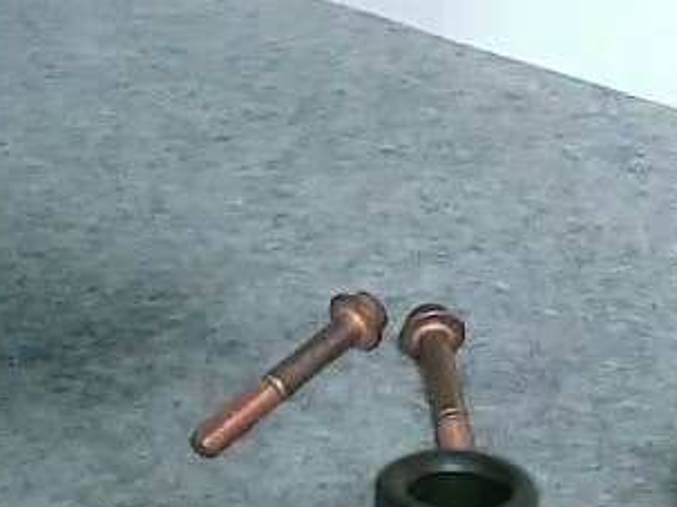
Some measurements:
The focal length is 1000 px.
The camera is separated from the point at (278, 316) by 347 millimeters.
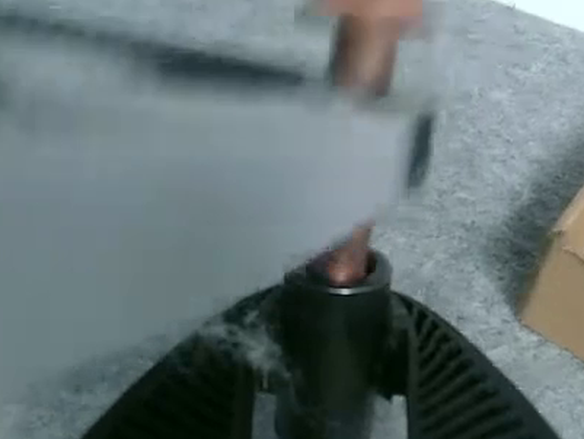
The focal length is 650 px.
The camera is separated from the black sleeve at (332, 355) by 112 millimeters.
